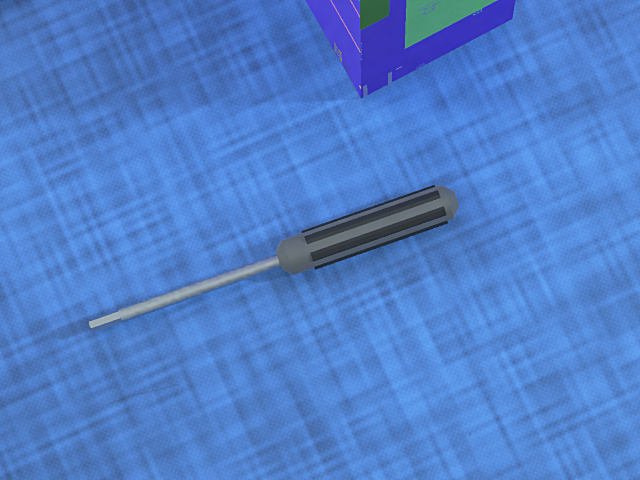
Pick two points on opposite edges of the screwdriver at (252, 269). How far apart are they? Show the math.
Physical size ~ 12.2 cm
Endpoints: (90, 326), (456, 198)
Size in the image = sqrt((456 - 90)**2 + (326 - 198)**2) = 388 px
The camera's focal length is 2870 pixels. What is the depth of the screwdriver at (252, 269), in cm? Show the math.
Distance from the camera = focal length * physical size / size in the image = 2870 * 12.2 / 388 = 90.2 cm
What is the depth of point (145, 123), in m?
0.93
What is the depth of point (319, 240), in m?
0.90
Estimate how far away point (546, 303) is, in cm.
91.0
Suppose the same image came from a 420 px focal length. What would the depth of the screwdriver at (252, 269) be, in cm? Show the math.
Distance from the camera = focal length * physical size / size in the image = 420 * 12.2 / 388 = 13.2 cm
